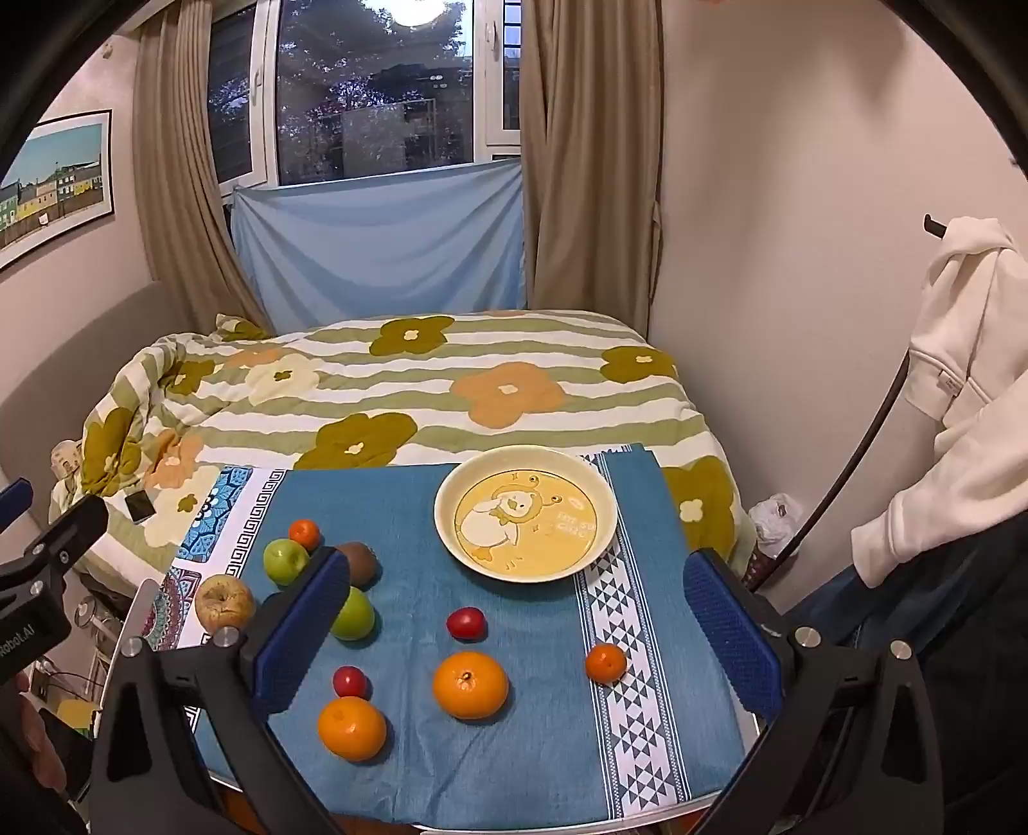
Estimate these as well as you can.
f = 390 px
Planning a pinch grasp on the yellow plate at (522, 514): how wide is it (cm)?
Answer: I'd say 19.9 centimetres.
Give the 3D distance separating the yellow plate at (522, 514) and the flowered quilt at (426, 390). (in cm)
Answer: They're about 63.7 centimetres apart.
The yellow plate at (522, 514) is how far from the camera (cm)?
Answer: Maybe 45.1 centimetres.
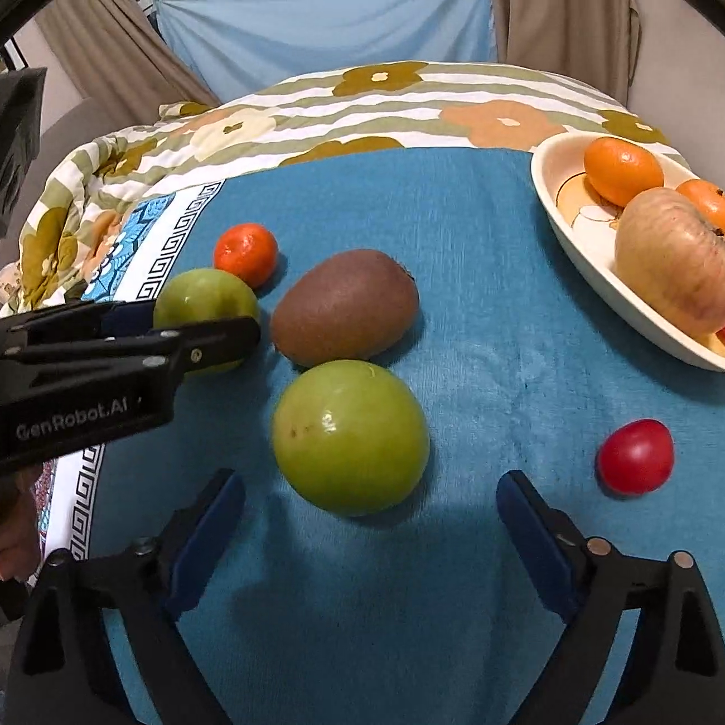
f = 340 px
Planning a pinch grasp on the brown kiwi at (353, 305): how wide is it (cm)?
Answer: I'd say 6.1 centimetres.
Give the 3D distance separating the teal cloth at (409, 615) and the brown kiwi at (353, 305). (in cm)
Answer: They're about 12.3 centimetres apart.
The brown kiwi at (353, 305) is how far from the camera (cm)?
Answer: Maybe 12.9 centimetres.
